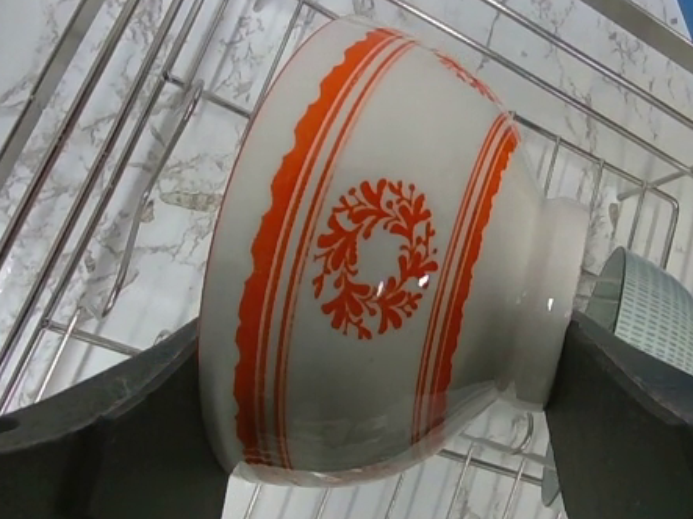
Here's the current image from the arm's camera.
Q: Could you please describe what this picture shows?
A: A white bowl with orange bands and a leafy wreath design sits tilted between two dark gripper fingers, above a metal wire rack on a marble-patterned surface.
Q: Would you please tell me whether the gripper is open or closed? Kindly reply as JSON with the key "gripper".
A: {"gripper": "open"}
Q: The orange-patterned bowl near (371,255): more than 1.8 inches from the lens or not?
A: Yes
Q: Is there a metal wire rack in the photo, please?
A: Yes, there is.
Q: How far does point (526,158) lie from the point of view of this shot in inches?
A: 4.9
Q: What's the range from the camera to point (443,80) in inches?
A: 4.6
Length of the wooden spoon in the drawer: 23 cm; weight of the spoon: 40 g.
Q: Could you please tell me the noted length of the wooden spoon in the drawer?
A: 23 cm
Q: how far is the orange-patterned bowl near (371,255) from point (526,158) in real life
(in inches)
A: 1.8
